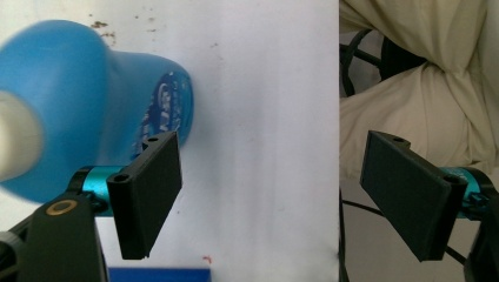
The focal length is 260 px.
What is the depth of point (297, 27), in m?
0.249
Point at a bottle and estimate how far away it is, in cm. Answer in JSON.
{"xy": [91, 96], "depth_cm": 10.6}
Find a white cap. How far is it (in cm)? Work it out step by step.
Location: (21, 138)
Edges: (21, 100), (21, 174)
Span in the image = 174 - 100 = 74 px
Actual span: about 2.6 cm
Depth = focal length * actual span / span in the image = 260 * 2.6 / 74 = 9.1 cm
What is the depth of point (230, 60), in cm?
25.6
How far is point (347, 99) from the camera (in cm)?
43.4
